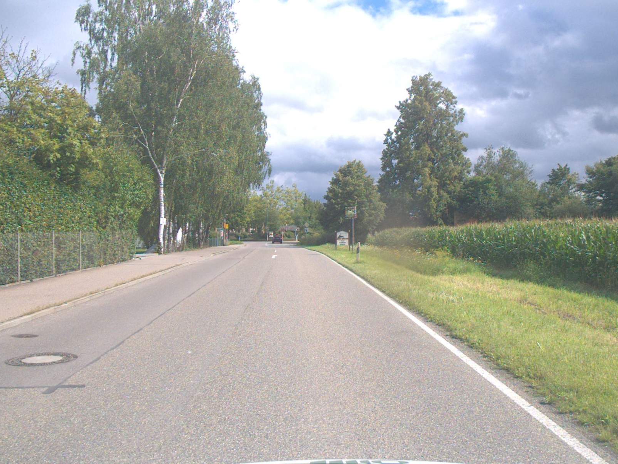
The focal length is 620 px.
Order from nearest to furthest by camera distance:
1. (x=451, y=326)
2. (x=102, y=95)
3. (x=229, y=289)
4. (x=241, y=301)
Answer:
(x=451, y=326)
(x=241, y=301)
(x=229, y=289)
(x=102, y=95)

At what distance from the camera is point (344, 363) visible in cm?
724

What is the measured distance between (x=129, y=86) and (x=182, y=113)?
11.0 ft

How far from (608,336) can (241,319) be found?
5.76 meters

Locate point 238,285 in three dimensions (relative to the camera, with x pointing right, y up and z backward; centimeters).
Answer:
(-194, -140, -1712)

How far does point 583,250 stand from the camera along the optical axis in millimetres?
18933

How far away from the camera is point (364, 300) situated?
13645 mm

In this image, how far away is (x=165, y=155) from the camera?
124ft

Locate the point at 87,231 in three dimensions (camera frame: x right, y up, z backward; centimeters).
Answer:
(-770, 1, -2198)

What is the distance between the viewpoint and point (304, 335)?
890 cm

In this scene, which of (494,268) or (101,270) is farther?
(494,268)

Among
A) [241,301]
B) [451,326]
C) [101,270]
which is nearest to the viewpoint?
[451,326]

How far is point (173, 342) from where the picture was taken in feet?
28.1

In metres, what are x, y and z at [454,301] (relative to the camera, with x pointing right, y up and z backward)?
(2.98, -1.35, -12.72)

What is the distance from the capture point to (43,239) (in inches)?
707

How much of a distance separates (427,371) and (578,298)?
9.13 meters

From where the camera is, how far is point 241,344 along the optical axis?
837 centimetres

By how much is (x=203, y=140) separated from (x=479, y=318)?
30280mm

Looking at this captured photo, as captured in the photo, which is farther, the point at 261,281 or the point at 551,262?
the point at 551,262

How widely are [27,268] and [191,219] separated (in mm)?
31272

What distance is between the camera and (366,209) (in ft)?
250

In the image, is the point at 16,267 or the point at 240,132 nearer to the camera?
the point at 16,267

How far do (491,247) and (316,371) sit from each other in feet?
78.0
